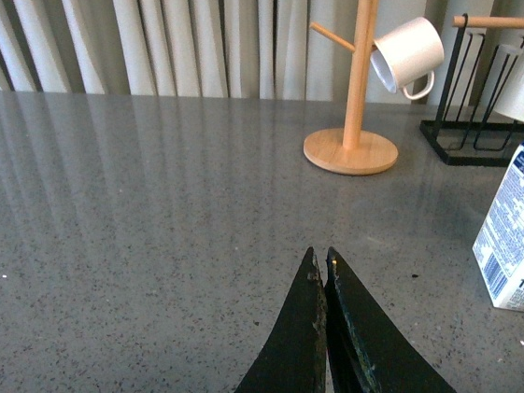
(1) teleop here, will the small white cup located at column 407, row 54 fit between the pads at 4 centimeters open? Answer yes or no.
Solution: no
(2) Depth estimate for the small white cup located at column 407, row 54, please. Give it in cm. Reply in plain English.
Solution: 42.2 centimeters from the camera.
